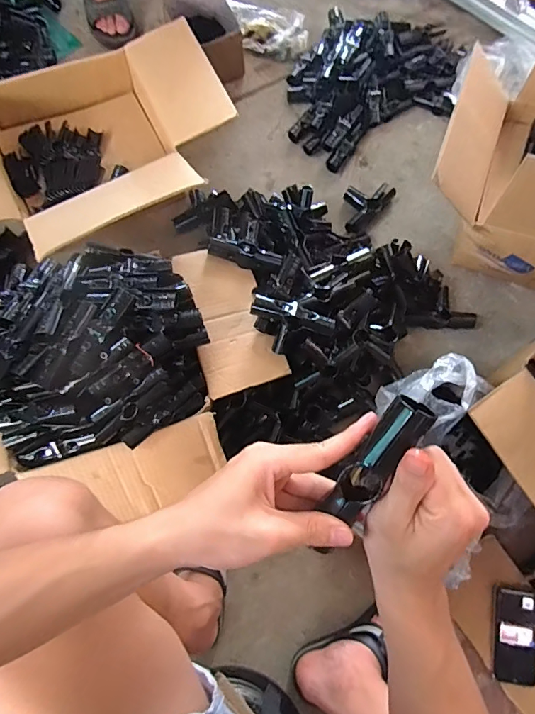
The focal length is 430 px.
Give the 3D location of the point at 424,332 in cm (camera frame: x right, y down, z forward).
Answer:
(31.3, -4.9, 85.0)

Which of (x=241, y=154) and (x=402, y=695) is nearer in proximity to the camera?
(x=402, y=695)

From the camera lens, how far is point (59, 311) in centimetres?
60.0

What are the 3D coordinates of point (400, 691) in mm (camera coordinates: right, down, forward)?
(102, 257, 318)

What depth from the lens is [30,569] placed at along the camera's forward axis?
0.279 m

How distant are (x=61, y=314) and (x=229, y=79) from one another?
766mm

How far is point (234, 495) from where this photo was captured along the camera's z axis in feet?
0.934

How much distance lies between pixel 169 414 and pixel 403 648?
436 millimetres

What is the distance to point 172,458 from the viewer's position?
662 mm

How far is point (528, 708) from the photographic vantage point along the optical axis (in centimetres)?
66.0

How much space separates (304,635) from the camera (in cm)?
68.7

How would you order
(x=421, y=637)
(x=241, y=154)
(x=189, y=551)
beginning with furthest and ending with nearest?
(x=241, y=154), (x=421, y=637), (x=189, y=551)

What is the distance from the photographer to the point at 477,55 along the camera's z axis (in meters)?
0.769

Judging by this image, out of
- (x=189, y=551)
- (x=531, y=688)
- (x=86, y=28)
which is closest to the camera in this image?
(x=189, y=551)

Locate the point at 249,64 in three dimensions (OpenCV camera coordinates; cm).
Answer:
(-4.5, -70.7, 105.9)

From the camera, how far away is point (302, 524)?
0.950 ft

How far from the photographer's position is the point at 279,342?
2.216 feet

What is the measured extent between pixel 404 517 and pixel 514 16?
1145 mm

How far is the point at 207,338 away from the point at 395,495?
0.433 m

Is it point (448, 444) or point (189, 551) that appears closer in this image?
point (189, 551)

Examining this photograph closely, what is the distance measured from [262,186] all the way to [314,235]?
20.0 centimetres

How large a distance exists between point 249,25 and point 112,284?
0.865 metres

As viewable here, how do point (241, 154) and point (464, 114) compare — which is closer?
point (464, 114)
